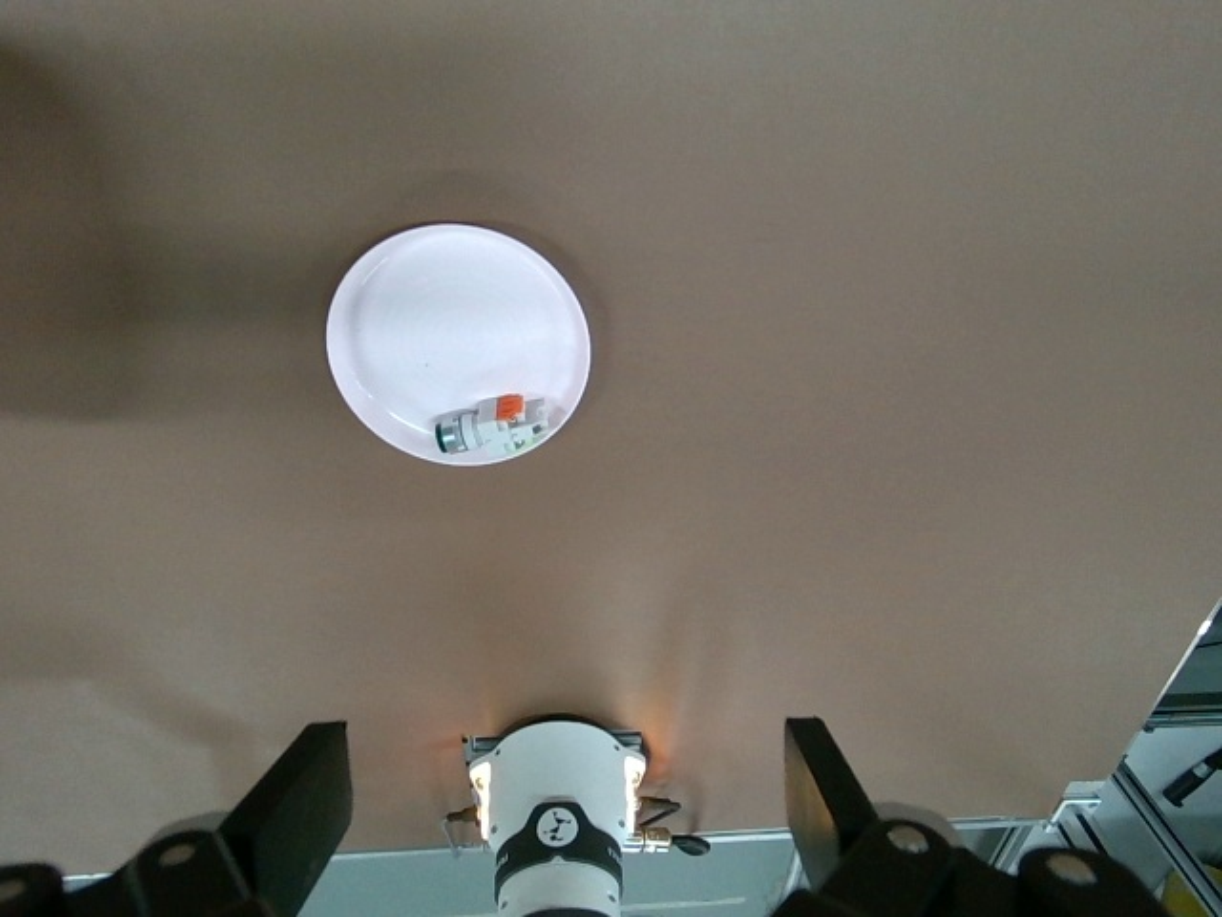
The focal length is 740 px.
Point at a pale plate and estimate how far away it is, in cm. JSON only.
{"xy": [451, 316], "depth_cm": 52.2}
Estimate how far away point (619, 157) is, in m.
0.477
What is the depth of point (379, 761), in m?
0.773
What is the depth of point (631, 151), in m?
0.475
